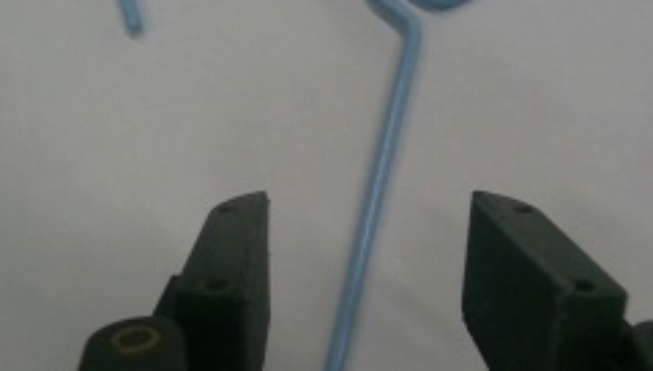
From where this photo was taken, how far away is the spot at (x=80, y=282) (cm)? approx. 15.1 centimeters
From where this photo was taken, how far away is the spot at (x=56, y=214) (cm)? approx. 15.7 centimeters
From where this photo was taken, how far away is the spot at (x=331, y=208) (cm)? approx. 15.5 centimeters
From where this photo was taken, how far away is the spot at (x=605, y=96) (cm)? approx. 16.1 centimeters
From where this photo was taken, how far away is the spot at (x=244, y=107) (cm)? approx. 16.3 centimeters
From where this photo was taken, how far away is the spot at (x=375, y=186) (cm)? approx. 15.5 centimeters
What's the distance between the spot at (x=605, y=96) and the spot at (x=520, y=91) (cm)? approx. 2.2 centimeters
